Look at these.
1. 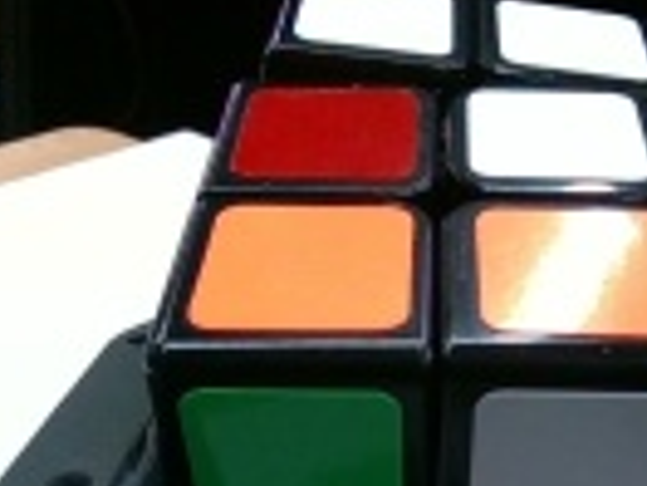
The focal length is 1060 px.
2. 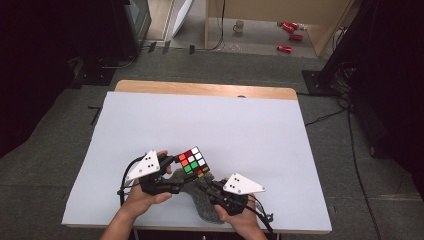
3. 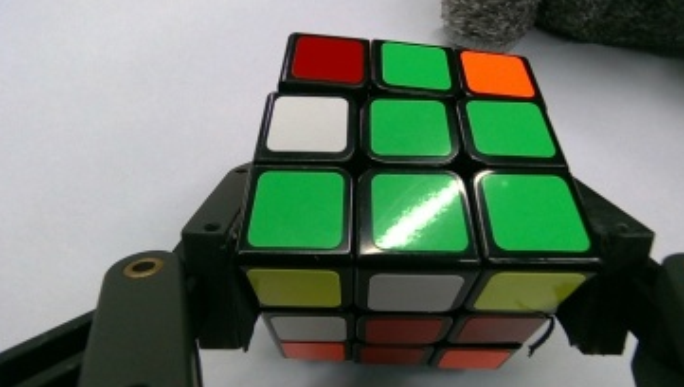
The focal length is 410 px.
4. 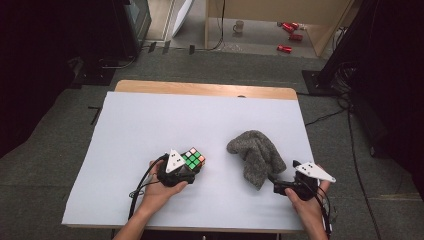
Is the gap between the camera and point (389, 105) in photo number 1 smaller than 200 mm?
Yes
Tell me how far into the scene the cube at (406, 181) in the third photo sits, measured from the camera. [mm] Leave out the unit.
74
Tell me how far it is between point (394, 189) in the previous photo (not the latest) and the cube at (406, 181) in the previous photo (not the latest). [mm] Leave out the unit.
3
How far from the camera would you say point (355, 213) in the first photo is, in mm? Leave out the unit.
89
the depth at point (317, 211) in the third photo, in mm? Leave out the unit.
70
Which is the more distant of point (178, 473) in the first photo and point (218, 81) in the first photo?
point (218, 81) in the first photo
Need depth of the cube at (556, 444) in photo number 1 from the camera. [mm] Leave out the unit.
78
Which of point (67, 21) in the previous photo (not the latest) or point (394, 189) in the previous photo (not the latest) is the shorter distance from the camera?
point (394, 189) in the previous photo (not the latest)
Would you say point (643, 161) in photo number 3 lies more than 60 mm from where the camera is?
Yes
